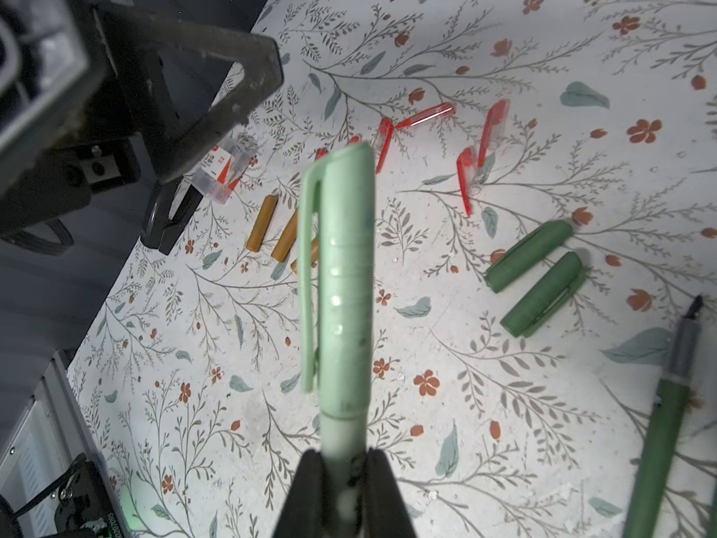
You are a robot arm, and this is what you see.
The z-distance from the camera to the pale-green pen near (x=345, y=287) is 7.5cm.
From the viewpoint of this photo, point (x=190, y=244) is 43.3cm away.
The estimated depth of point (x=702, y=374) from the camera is 18.1cm.
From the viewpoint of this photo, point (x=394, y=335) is 26.5cm away.
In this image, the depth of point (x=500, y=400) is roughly 21.9cm.
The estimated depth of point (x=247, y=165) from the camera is 41.9cm.
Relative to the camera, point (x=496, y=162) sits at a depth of 26.7cm.
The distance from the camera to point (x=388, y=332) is 26.8cm.
